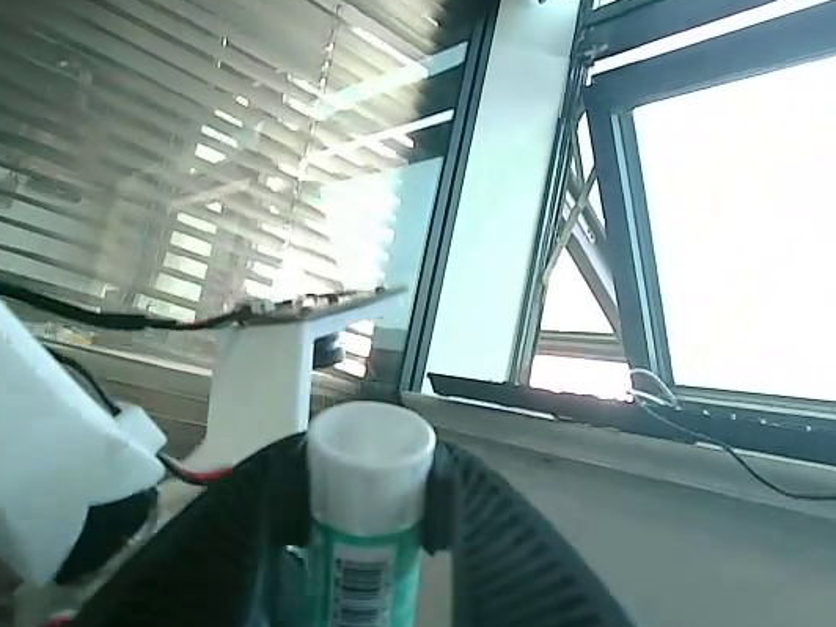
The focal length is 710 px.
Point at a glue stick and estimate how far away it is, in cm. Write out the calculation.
Position in the image: (370, 557)
Endpoints: (307, 547), (422, 550)
Apparent size = √((422 - 307)² + (550 - 547)²) = 115 px
True size ≈ 1.9 cm
Depth = focal length · true size / apparent size = 710 · 1.9 / 115 = 11.7 cm
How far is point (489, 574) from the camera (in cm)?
9.3
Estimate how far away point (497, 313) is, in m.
0.879
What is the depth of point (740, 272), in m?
0.886
